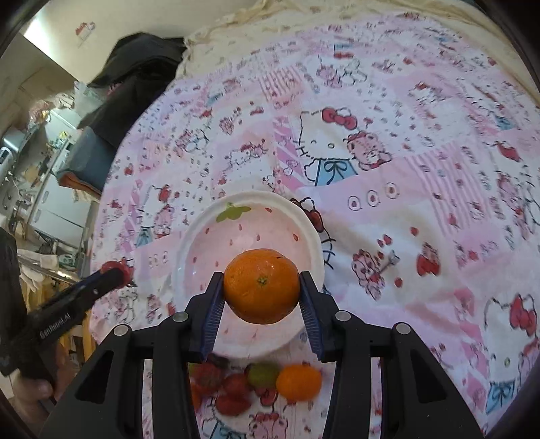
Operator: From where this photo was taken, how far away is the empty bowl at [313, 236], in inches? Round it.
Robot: About 8 in.
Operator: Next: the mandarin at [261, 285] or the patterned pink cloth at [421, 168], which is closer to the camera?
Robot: The mandarin.
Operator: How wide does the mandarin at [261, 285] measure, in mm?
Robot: About 40 mm.
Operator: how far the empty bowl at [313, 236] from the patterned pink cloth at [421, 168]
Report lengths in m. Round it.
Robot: About 0.15 m.
